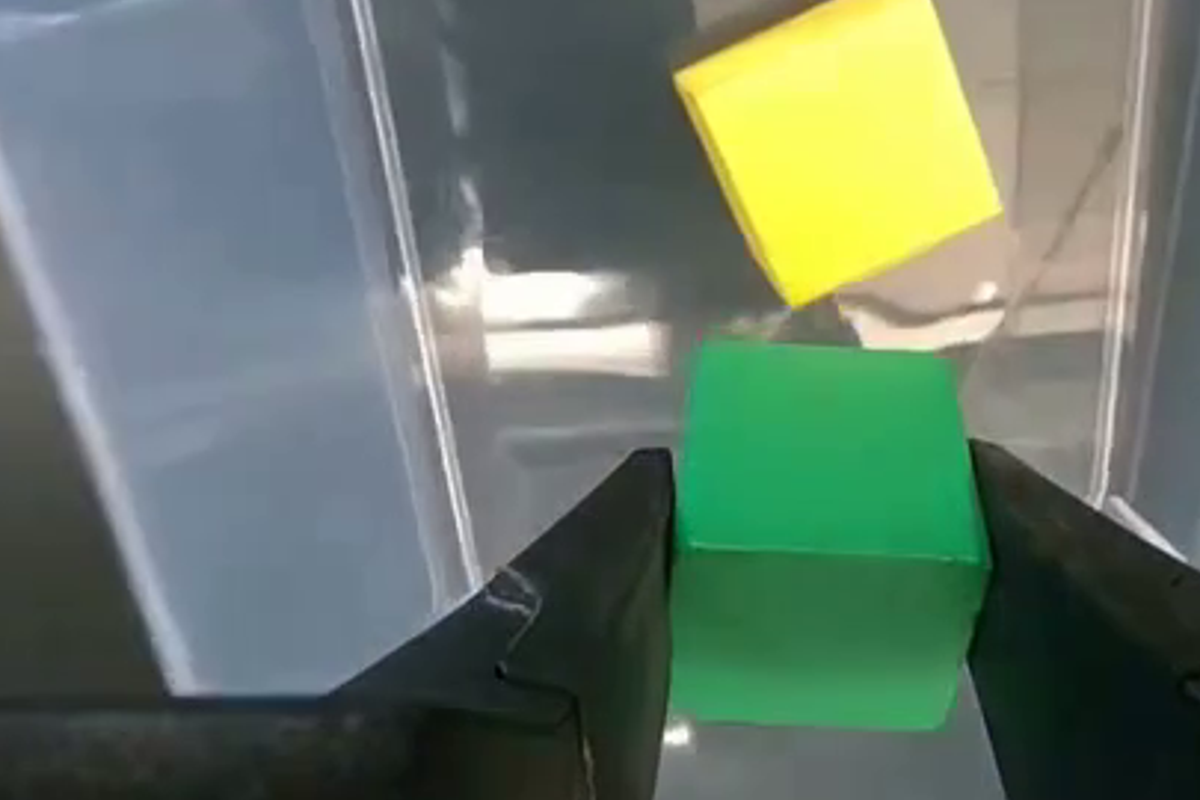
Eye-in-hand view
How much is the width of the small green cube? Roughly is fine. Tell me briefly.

I'd say 1 in.

